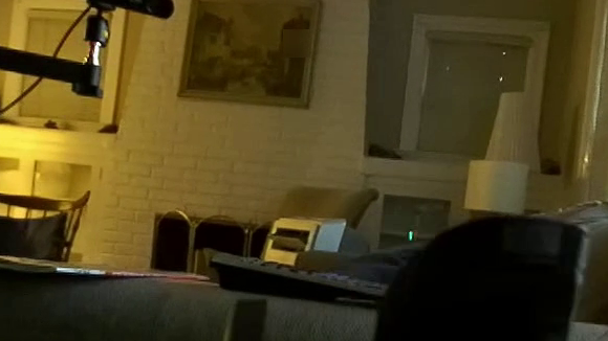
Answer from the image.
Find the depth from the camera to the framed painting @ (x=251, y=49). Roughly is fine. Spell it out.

thirteen feet

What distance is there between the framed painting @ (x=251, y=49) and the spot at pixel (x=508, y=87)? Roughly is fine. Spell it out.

five feet

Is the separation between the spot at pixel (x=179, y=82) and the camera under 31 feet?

yes

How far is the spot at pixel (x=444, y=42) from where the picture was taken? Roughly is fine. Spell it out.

fourteen feet

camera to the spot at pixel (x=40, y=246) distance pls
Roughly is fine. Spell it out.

thirteen feet

